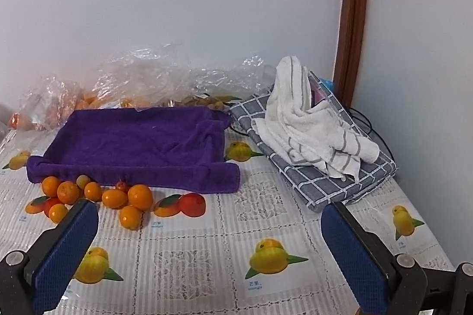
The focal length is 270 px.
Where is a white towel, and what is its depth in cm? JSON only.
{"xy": [306, 135], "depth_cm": 44.6}
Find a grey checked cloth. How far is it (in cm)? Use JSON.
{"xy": [320, 190], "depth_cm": 38.8}
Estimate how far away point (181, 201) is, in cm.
41.7
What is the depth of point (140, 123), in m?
0.600
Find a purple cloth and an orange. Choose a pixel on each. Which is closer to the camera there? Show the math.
Purple cloth: pixel (157, 146), depth: about 53.0 cm
Orange: pixel (140, 195), depth: about 38.5 cm
Comparison: 38.5 < 53.0
Closer to the camera: orange
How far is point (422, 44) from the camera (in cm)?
40.1
